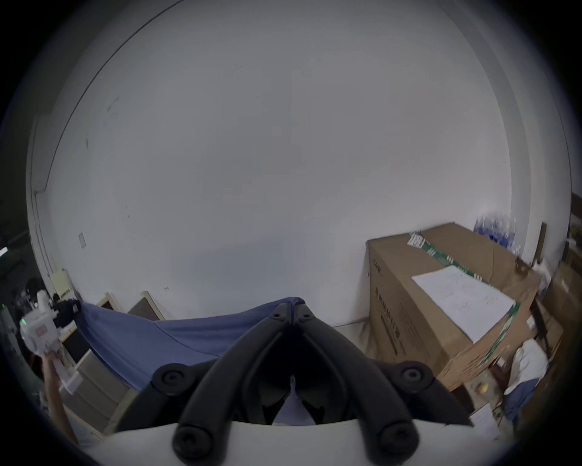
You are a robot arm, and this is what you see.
<question>Is point column 309, row 109 farther from the camera than point column 180, row 200, or is it the other way around? Answer in a sentence.</question>
<answer>Ranking point column 309, row 109 and point column 180, row 200 by depth, the farther comes out as point column 180, row 200.</answer>
<question>Now find how far point column 180, row 200 is from point column 309, row 109. Roughly is fine. Tell me briefly.</question>
<answer>Straight-line distance, point column 309, row 109 to point column 180, row 200: 74cm.</answer>
<question>How far away from the viewer does point column 440, row 239 sit? Roughly is fine. Answer in a sentence.</question>
<answer>Measured from the camera, point column 440, row 239 is 57cm away.</answer>
